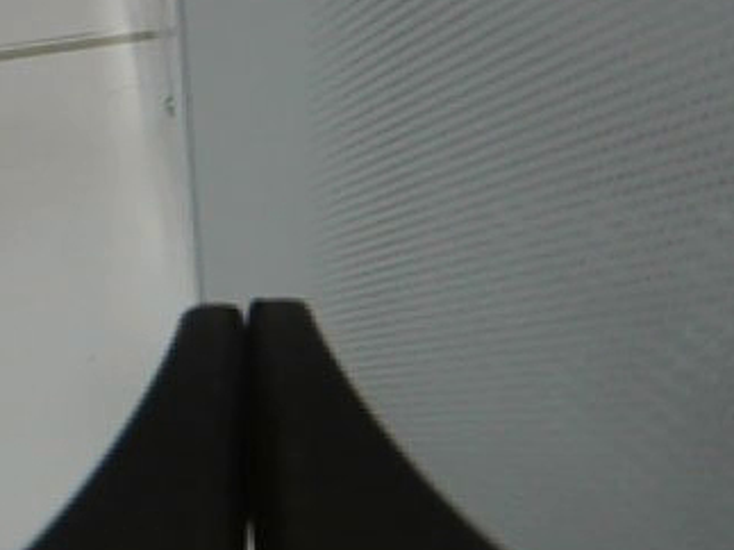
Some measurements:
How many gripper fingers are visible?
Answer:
Two dark gripper fingers are visible.
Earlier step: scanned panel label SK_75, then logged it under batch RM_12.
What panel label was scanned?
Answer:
SK_75
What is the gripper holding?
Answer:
Nothing that can be seen
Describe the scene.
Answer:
Two dark fingers point up from the bottom of a blurry view. Behind them, a pale, smooth surface is on the left, and a grey surface with a fine ribbed or dotted texture fills the right.
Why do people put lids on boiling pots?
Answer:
A lid traps heat and steam, so the water boils faster and uses less energy.
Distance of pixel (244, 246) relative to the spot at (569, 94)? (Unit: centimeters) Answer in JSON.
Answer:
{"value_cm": 11.9}
